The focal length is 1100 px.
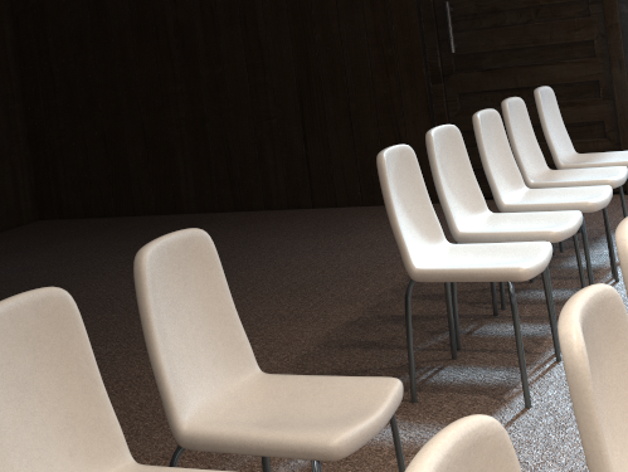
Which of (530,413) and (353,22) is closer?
(530,413)

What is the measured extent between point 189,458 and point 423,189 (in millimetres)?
1378

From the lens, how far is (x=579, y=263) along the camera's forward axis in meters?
4.94

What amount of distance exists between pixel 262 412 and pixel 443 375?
5.59ft

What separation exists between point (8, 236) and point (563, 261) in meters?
5.10

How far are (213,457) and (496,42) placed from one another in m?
4.87

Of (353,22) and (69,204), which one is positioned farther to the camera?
(69,204)

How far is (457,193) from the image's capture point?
4.91 m

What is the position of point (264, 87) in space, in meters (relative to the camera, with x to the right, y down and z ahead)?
(-0.39, -1.18, 8.77)

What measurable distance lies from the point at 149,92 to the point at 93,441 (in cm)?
703

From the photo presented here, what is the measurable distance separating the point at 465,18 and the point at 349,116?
1.18 m

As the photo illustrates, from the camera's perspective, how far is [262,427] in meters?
2.69

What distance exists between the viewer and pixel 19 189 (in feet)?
32.2

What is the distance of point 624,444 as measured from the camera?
191cm

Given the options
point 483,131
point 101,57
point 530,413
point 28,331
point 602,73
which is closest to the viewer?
point 28,331

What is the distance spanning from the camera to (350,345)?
498cm

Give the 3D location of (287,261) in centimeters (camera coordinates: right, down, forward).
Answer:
(-17, 15, 693)

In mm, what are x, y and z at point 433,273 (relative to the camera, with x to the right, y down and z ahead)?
(425, 127, 4074)

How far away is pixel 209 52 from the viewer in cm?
891

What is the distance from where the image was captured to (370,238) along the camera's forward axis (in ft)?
24.0

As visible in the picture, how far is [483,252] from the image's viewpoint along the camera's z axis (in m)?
4.32

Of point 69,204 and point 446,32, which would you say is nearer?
point 446,32

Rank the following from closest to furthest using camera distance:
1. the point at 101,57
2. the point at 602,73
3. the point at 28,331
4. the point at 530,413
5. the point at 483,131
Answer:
the point at 28,331 → the point at 530,413 → the point at 483,131 → the point at 602,73 → the point at 101,57
